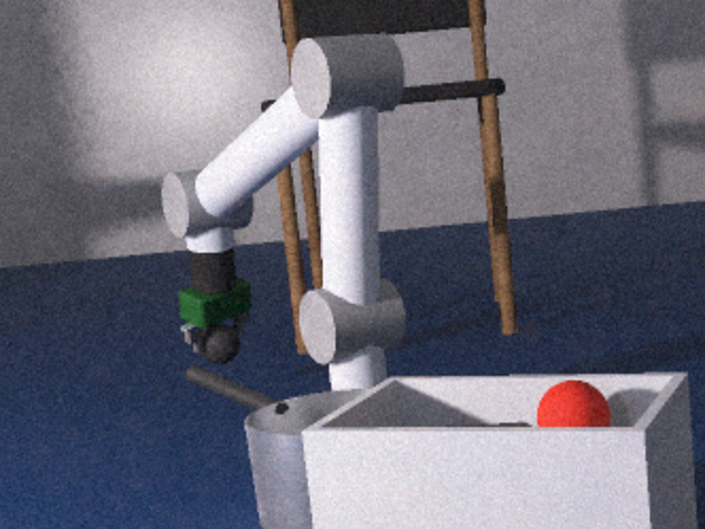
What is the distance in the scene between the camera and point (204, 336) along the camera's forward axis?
82.04 inches

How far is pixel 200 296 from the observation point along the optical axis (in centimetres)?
203.3

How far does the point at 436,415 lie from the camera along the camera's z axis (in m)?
1.291

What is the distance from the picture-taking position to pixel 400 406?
51.40 inches

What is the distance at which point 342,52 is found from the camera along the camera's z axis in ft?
5.198

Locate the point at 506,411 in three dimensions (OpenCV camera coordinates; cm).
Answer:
(14.9, 14.2, 126.0)

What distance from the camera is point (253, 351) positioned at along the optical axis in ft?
8.198

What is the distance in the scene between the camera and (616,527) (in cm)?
103.4

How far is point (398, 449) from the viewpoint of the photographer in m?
1.103

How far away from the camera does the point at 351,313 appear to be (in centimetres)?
166.7
